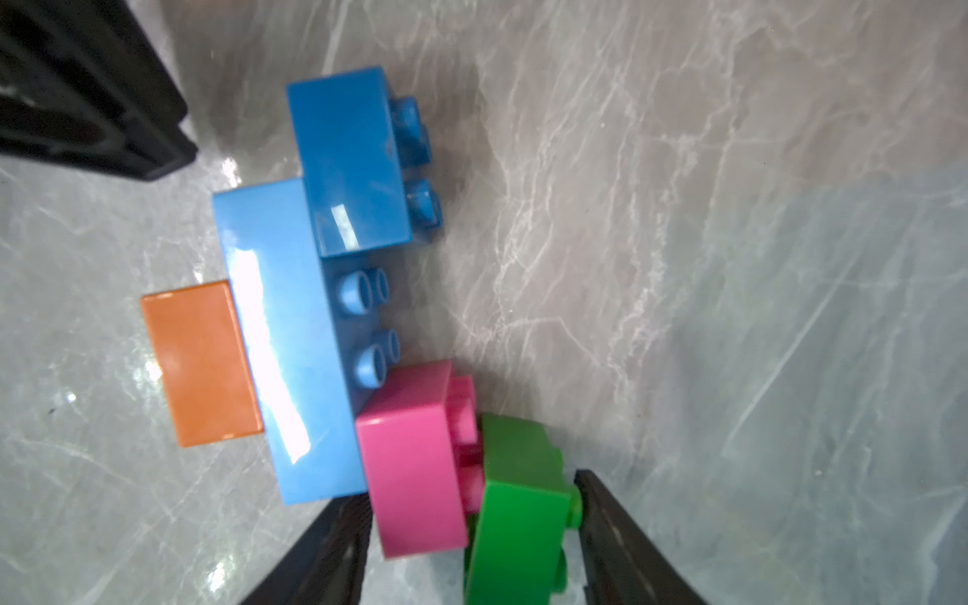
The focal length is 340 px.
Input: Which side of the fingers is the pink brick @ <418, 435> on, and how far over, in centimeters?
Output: Left by 1.2 cm
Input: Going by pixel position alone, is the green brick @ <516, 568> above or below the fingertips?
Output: Below
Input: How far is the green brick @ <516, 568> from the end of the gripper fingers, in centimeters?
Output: Approximately 2.2 cm
